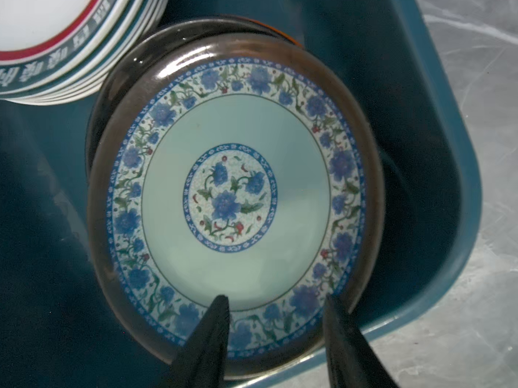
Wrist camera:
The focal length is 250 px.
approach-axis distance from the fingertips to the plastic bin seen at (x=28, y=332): 1 inch
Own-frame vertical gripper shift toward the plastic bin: down
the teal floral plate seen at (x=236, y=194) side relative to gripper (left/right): left
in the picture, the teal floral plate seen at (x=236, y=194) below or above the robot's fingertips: above
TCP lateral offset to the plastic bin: 6 inches left
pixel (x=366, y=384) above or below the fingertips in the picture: below
